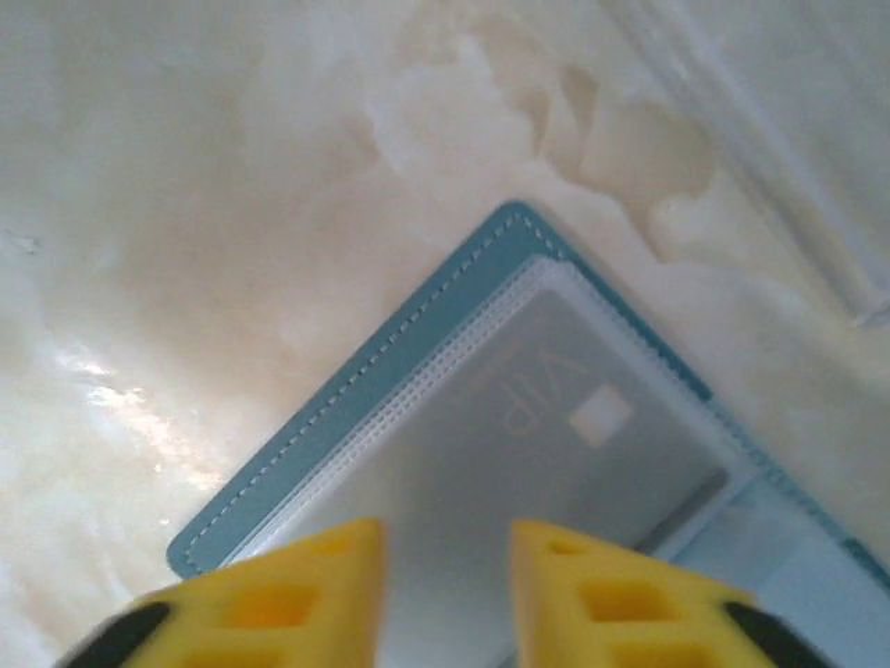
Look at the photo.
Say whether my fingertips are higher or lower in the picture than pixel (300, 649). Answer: Higher
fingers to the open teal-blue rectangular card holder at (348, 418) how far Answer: About 3.6 cm
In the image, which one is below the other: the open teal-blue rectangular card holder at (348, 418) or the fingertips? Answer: The fingertips
